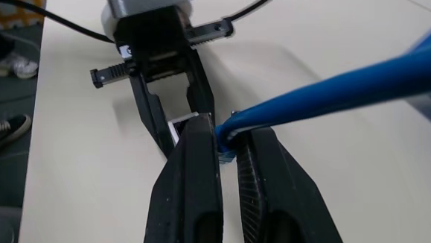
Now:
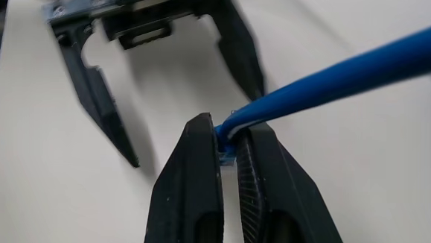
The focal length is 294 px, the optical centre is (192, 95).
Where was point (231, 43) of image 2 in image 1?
moved
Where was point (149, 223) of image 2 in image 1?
on the gripper
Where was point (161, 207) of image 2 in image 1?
on the gripper
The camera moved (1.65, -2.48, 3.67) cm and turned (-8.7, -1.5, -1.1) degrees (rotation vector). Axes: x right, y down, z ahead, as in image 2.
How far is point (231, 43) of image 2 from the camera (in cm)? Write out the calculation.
In image 1: it moved, so can't triangulate
Depth by eye ~ 17.1 cm
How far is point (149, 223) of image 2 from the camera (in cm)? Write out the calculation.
In image 1: it moves with the camera, so can't triangulate
Depth by eye ~ 6.1 cm
